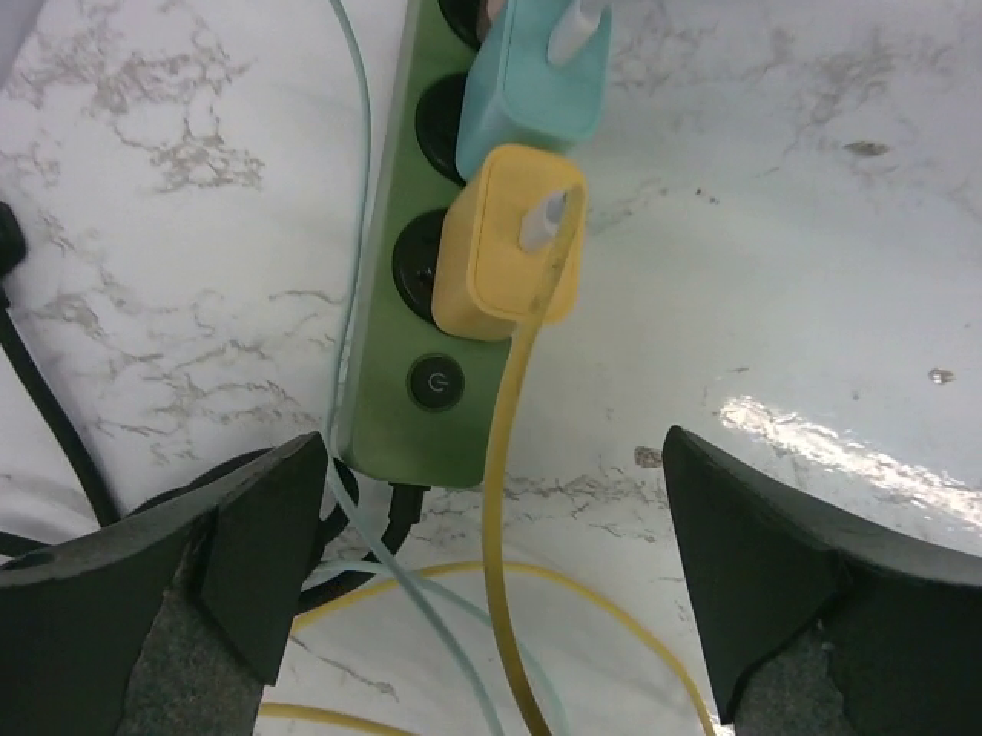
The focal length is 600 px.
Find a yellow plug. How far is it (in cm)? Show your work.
Location: (514, 246)
Opposite edges: (498, 340), (525, 147)
Size in the image = √((525 - 498)² + (340 - 147)²) = 195 px
Physical size ≈ 4.8 cm
Distance = focal length × physical size / size in the image = 600 × 4.8 / 195 = 14.8 cm
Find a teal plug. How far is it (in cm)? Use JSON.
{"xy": [537, 77], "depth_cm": 14.5}
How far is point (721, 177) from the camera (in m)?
0.211
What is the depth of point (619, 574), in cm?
20.0
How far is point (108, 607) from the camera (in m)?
0.067
